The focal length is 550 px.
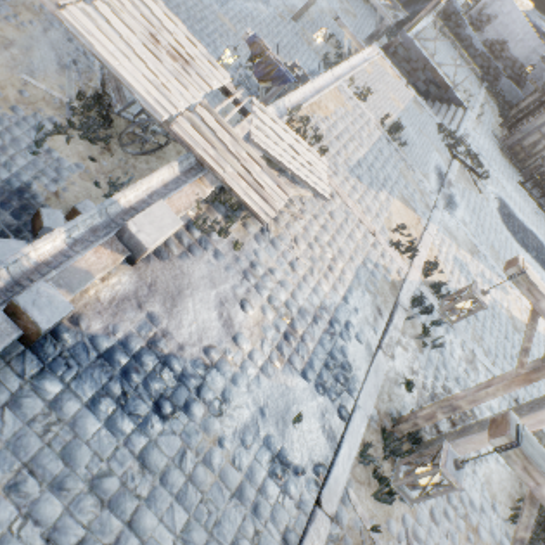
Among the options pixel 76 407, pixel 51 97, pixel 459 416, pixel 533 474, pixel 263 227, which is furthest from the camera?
pixel 51 97

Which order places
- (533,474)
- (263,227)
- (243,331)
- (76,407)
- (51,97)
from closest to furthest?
(533,474), (76,407), (243,331), (263,227), (51,97)

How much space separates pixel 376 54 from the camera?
17194 mm

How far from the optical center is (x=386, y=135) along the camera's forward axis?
14103 mm

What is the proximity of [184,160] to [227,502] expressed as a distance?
4609 mm

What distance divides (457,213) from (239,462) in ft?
35.3

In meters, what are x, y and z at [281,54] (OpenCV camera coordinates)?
(0.34, -8.24, 20.48)

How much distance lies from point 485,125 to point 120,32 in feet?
59.2

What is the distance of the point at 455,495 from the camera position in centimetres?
848

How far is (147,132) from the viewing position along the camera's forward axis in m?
11.8

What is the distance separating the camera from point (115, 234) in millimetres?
6307

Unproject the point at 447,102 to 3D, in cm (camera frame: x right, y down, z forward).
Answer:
(705, -686, 2190)

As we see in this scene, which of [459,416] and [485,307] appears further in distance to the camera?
[459,416]

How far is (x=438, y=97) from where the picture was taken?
863 inches

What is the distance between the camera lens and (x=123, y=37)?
808cm

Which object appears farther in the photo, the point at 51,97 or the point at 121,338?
the point at 51,97

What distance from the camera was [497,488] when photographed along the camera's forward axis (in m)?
9.35

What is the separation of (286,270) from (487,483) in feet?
16.0

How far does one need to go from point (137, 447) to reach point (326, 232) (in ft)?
17.8

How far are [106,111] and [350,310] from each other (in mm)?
7200

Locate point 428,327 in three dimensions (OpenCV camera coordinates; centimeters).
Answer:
(286, 99, 1016)

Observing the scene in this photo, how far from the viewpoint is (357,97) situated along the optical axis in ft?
46.3

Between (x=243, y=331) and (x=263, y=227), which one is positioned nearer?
(x=243, y=331)
